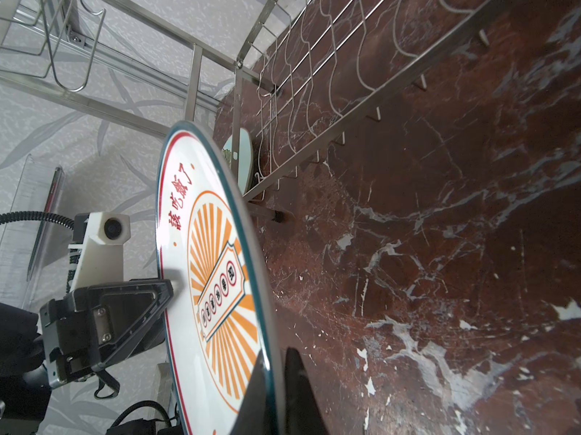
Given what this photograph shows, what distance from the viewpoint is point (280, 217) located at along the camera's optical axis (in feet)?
1.214

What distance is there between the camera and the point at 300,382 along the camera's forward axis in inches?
2.90

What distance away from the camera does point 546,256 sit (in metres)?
0.151

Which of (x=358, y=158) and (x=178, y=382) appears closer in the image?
(x=178, y=382)

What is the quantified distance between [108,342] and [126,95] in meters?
0.711

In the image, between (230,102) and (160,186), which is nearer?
(160,186)

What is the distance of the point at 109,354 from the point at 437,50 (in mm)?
301

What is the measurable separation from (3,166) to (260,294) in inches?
31.65

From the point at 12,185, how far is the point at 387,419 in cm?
82.7

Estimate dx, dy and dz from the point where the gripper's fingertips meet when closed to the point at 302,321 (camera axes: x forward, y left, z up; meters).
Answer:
(0.202, -0.020, -0.066)

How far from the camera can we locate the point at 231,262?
12.7 cm

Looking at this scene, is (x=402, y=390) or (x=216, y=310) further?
(x=402, y=390)

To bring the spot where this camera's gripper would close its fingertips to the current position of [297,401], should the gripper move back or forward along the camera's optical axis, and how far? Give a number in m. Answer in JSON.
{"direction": "back", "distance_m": 0.027}

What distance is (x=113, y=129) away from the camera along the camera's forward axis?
650 mm

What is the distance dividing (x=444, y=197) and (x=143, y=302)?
0.867 ft

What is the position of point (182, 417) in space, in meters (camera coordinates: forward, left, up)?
(0.177, 0.081, -0.140)

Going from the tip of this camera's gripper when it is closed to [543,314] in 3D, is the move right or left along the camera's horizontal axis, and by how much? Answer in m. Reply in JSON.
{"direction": "right", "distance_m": 0.149}

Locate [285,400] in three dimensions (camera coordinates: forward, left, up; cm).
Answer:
(6.6, 0.2, -4.6)

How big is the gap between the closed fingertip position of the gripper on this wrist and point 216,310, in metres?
0.070

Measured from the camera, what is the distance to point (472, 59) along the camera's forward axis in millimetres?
201

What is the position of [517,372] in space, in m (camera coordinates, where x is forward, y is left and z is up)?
(0.151, -0.131, -0.084)

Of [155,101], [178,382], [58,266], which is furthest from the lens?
[155,101]

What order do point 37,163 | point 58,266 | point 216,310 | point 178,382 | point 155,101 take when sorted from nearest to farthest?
point 216,310 < point 178,382 < point 37,163 < point 58,266 < point 155,101

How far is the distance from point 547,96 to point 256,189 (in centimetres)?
22.8

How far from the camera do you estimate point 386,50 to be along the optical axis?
26.9 centimetres

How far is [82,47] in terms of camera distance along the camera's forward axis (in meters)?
0.589

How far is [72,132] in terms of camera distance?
596mm
